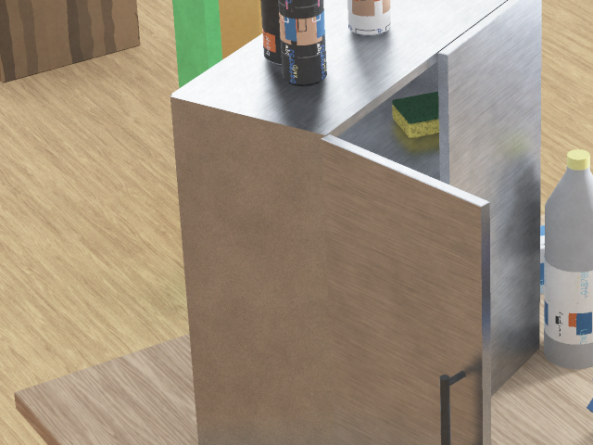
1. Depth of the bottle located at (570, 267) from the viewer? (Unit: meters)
3.1 m.
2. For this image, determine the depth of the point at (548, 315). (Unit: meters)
3.1 m.
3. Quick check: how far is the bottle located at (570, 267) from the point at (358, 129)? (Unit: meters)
0.4 m.
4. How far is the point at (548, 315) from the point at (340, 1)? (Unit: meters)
0.6 m.
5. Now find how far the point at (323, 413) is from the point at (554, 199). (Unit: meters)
0.5 m.
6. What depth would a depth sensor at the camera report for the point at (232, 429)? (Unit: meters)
2.9 m.
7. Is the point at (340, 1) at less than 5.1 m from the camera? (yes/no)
Yes.
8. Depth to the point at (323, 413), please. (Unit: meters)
2.8 m.
